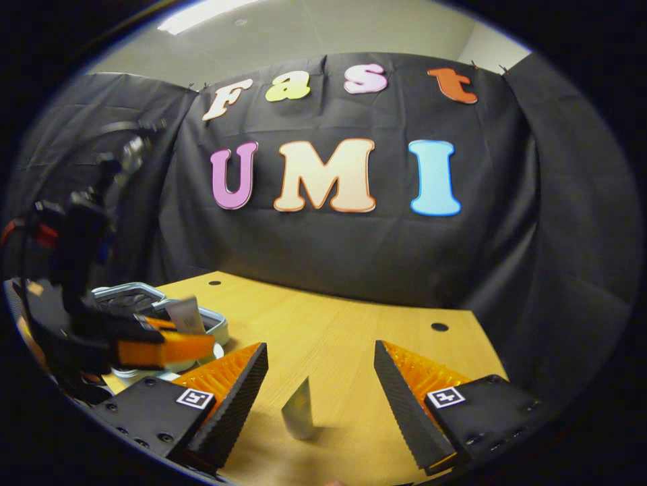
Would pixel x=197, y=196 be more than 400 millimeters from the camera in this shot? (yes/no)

yes

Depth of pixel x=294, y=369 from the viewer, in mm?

368 millimeters from the camera.

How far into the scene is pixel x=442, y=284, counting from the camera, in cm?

Roughly 66 centimeters.

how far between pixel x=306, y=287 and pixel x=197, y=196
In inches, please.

approx 28 inches

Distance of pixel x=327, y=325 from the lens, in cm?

It's about 55 centimeters away.

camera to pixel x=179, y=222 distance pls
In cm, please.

Depth: 93 centimeters.

